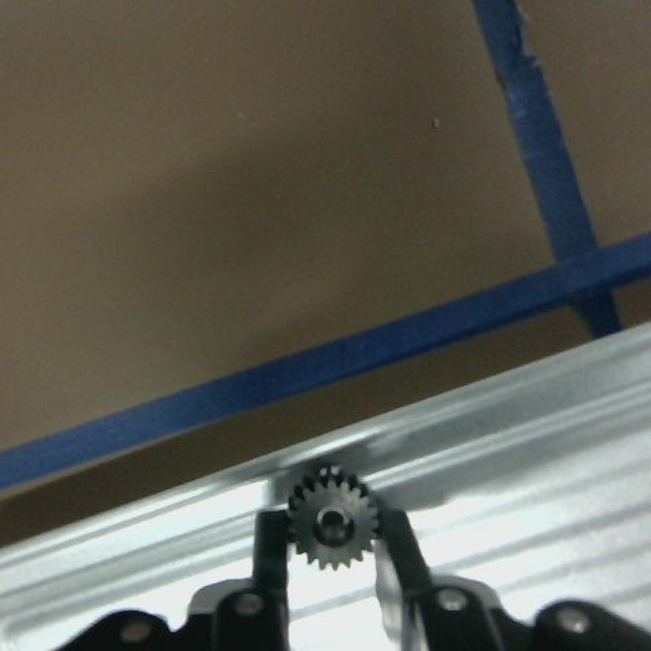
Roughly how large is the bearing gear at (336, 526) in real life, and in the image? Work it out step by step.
Physical size ≈ 2.3 cm
Opposite edges: (325, 468), (343, 563)
Apparent size = √((343 - 325)² + (563 - 468)²) = 97 px
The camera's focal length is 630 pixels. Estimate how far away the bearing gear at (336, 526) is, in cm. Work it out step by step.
Depth = focal length × physical size / apparent size = 630 × 2.3 / 97 = 14.9 cm
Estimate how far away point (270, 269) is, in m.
0.158
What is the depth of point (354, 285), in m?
0.156
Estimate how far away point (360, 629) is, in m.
0.159
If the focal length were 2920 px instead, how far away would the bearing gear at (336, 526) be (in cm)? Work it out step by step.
Depth = focal length × physical size / apparent size = 2920 × 2.3 / 97 = 69.2 cm
